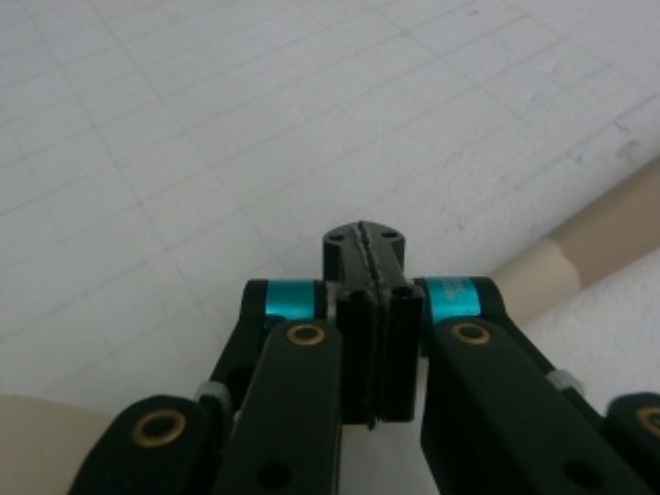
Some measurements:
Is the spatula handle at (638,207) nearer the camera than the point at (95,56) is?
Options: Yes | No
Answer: Yes
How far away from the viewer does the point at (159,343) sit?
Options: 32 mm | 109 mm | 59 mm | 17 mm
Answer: 109 mm
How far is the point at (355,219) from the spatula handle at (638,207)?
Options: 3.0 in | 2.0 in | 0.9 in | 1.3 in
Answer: 3.0 in
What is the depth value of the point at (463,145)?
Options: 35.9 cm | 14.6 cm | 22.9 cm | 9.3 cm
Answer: 14.6 cm
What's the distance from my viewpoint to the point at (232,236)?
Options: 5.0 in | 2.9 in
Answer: 5.0 in
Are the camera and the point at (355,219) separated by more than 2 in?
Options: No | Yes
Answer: Yes
